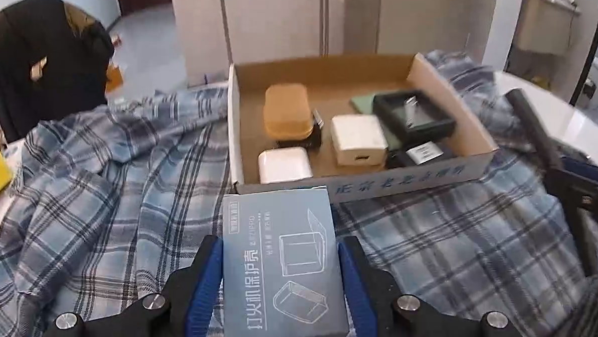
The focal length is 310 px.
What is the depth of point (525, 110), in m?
0.160
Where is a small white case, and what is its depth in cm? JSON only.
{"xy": [357, 135], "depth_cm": 28.1}
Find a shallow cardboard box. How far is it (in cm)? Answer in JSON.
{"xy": [335, 79], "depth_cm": 37.3}
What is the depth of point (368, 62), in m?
0.361
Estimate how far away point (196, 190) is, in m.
0.272
